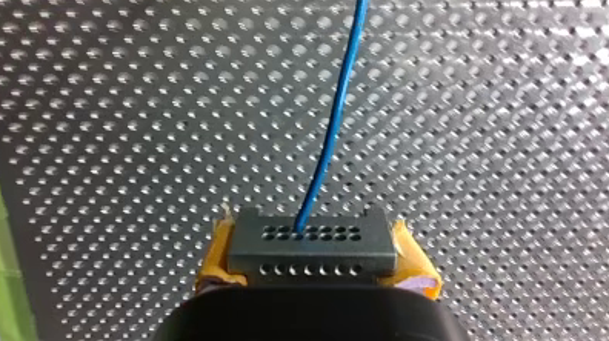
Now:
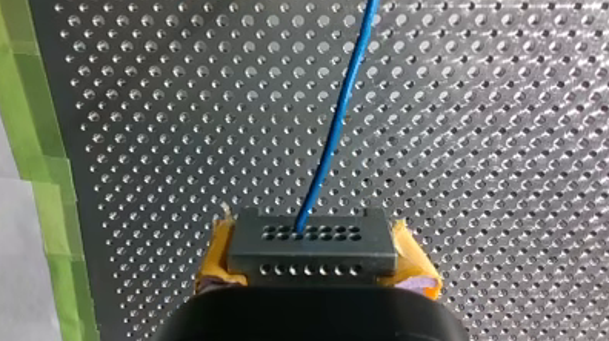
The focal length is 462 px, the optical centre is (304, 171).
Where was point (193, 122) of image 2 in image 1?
[121, 129]
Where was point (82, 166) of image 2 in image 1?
[10, 178]
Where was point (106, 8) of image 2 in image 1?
[19, 14]
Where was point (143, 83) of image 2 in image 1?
[67, 92]
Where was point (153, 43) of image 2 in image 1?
[72, 50]
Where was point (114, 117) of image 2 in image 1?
[39, 128]
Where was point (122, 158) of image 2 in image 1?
[52, 170]
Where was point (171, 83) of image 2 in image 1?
[96, 90]
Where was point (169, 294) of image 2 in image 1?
[112, 306]
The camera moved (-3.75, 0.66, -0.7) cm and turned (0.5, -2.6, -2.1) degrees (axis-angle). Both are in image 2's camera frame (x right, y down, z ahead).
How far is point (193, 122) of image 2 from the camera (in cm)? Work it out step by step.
Match in image 1: (121, 129)
Lens distortion: small
Without the rotation = (121, 129) rotated by (-0.5, 2.6, 2.1) degrees = (147, 128)
Shift in x = 147 - 193 = -46 px
Pixels from centre = 147 - 304 = -157 px
Depth = (focal length * move right - pixels from centre * move ahead) / shift = (462 * (-3.75) - (-157) * (-0.7)) / (-46) = (-1732.5 - 109.9) / (-46) = -1842.4 / (-46) = 40.1 cm
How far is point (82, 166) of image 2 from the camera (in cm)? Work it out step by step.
Match in image 1: (10, 178)
Lens distortion: small
Without the rotation = (10, 178) rotated by (-0.5, 2.6, 2.1) degrees = (38, 172)
Shift in x = 38 - 82 = -44 px
Pixels from centre = 38 - 304 = -266 px
Depth = (focal length * move right - pixels from centre * move ahead) / shift = (462 * (-3.75) - (-266) * (-0.7)) / (-44) = (-1732.5 - 186.2) / (-44) = -1918.7 / (-44) = 43.6 cm
